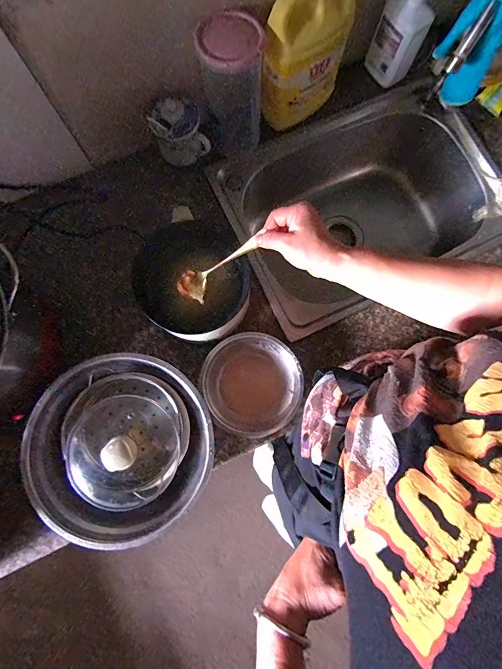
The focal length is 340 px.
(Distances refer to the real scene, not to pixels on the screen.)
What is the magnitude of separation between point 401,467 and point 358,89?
0.767 metres

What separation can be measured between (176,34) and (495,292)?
1.811 feet

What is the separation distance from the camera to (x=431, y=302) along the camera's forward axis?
38.7 centimetres

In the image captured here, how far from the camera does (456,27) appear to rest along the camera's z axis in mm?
484

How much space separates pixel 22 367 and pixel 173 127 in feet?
1.517

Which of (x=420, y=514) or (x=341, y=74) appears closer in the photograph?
(x=420, y=514)

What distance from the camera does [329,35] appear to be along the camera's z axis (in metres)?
0.546

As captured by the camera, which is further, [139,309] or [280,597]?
[139,309]

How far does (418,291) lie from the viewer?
38.5cm

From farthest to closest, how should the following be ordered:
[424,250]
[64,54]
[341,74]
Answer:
1. [424,250]
2. [341,74]
3. [64,54]

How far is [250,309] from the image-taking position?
62.8 cm

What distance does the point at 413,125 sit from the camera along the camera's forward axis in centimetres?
75.2

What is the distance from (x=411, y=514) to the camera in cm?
21.1

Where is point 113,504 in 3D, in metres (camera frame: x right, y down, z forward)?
(-0.201, 0.248, 0.502)

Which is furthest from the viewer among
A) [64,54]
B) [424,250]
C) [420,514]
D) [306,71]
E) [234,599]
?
[234,599]

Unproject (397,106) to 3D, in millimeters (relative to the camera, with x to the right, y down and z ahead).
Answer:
(312, -486, 734)

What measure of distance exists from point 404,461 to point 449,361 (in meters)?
0.118

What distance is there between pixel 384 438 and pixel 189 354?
40.8cm

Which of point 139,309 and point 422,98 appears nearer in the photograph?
point 139,309

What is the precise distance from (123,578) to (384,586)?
1.268 metres

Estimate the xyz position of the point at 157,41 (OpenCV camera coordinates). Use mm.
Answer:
(-135, -424, 498)

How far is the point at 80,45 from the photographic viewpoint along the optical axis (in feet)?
1.526

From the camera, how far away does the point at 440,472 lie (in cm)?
21.3
